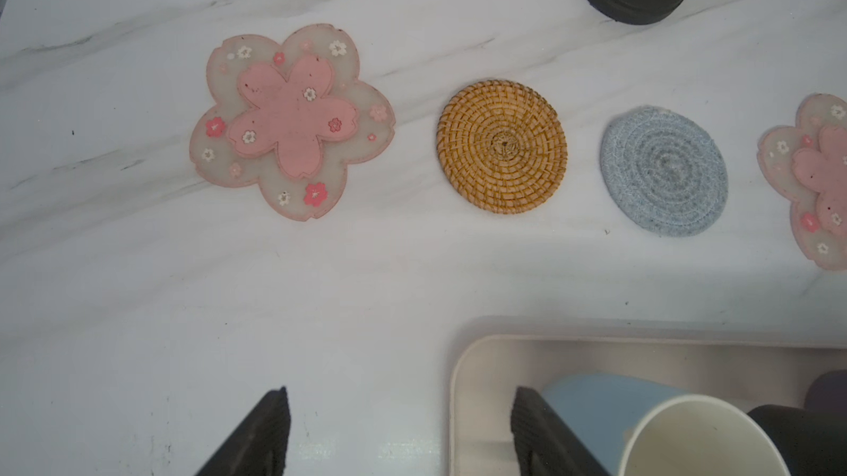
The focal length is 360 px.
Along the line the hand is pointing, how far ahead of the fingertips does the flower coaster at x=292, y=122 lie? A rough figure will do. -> about 22 centimeters
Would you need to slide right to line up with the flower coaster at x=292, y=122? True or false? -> false
